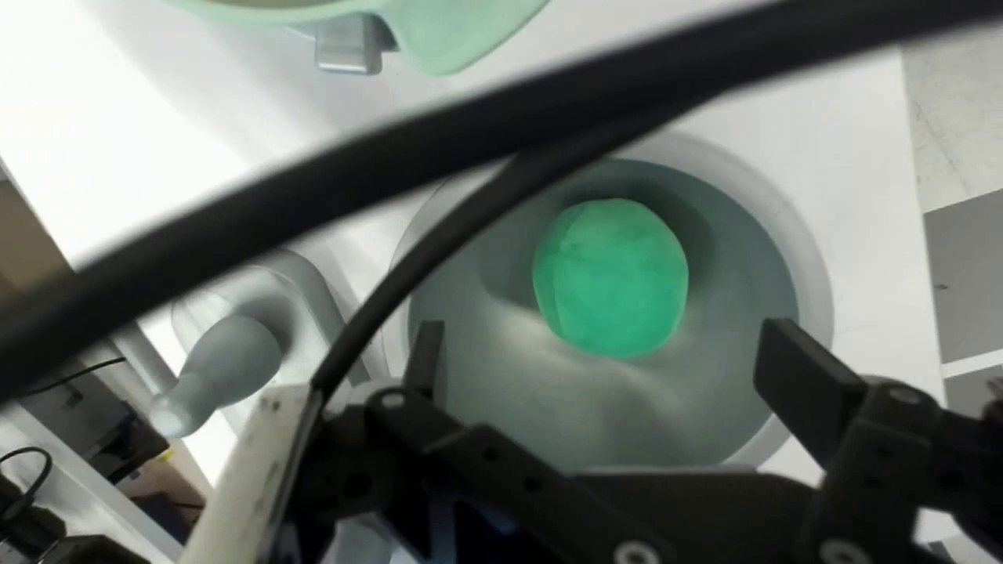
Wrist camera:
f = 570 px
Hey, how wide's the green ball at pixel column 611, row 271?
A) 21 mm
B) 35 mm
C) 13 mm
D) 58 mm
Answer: D
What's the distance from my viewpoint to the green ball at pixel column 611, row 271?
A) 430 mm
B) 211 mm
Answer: B
